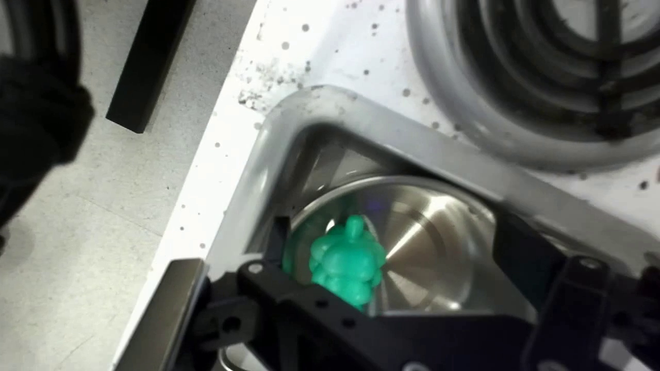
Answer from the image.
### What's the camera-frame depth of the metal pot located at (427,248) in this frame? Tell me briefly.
That's 7.1 in.

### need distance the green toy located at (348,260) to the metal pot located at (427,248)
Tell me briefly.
It's about 1.7 in.

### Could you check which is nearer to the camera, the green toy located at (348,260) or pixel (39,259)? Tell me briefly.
The green toy located at (348,260) is closest.

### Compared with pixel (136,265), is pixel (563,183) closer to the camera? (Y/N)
Y

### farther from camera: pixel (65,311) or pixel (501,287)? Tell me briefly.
Pixel (65,311) is the farther one.

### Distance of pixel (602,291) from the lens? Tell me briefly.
Roughly 3.7 in from the viewpoint.

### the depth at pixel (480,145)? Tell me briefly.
It's about 6.2 in away.

